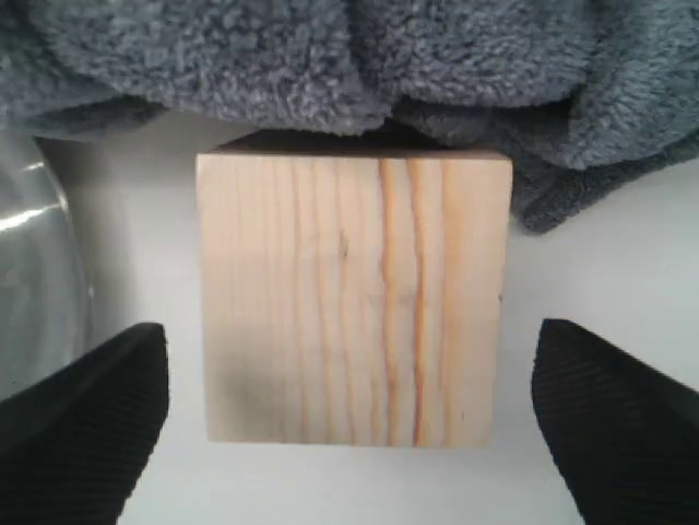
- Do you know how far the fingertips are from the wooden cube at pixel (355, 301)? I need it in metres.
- Approximately 0.025 metres
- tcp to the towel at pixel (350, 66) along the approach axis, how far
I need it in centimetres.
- Approximately 0.9 centimetres
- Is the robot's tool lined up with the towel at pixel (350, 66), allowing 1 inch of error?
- Nope
